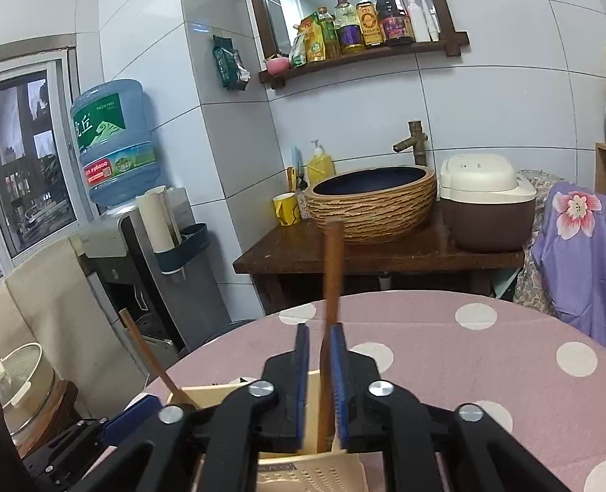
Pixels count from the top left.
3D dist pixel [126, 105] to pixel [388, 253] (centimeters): 85.6
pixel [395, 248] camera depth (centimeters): 68.8
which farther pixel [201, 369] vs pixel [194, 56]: pixel [194, 56]
